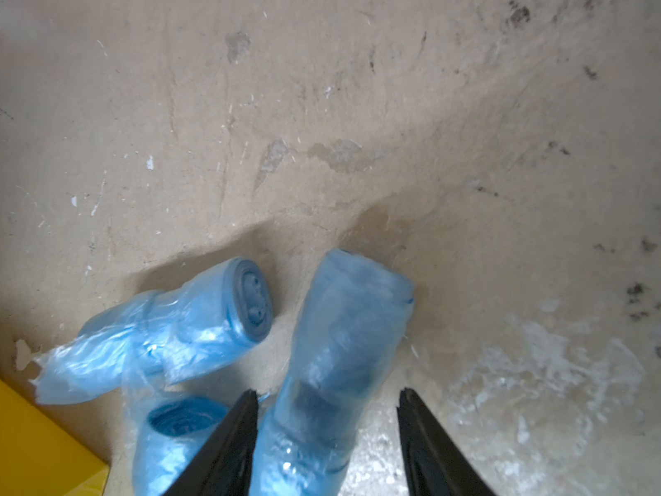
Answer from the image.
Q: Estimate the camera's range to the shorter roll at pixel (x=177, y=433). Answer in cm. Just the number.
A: 12.2
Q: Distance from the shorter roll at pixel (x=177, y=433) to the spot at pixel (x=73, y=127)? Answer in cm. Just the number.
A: 21.2
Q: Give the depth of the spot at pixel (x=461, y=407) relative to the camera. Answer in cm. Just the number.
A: 11.6
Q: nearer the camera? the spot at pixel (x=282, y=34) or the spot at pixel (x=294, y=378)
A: spot at pixel (x=294, y=378)
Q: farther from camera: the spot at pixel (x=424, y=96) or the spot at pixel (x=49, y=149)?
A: spot at pixel (x=49, y=149)
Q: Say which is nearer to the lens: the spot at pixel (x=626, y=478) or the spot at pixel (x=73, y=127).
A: spot at pixel (x=626, y=478)
